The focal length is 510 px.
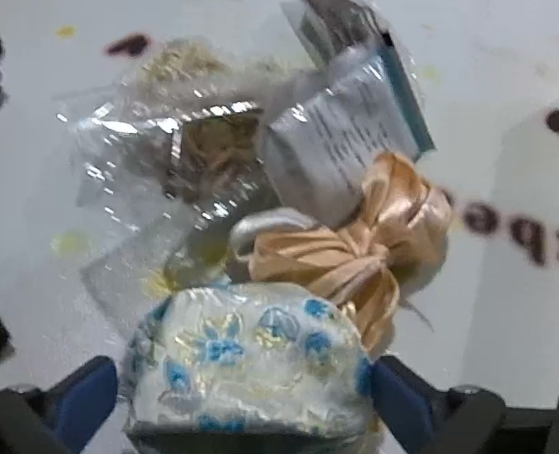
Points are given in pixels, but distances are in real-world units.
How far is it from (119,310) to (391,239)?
12.0 centimetres

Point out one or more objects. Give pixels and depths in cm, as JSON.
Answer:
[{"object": "blue-flowered pouch", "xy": [248, 366], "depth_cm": 13.3}]

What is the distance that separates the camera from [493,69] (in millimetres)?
326

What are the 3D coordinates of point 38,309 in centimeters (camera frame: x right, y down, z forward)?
(-10.8, 3.7, 21.2)

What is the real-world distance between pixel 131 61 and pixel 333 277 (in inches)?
8.56

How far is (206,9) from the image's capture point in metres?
0.355

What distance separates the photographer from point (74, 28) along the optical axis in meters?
0.342

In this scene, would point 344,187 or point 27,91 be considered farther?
point 27,91

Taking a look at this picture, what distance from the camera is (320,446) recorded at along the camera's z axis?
0.130m

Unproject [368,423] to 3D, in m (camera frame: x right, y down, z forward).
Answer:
(0.026, 0.055, 0.135)

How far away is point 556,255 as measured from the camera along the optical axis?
0.238m

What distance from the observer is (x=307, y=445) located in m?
0.129

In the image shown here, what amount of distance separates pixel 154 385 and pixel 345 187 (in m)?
0.137

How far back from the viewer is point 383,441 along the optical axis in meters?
0.184

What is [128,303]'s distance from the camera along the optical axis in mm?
216

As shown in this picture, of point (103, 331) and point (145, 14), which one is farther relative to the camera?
point (145, 14)

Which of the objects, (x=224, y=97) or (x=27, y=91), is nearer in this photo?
(x=224, y=97)

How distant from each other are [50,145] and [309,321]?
204 millimetres
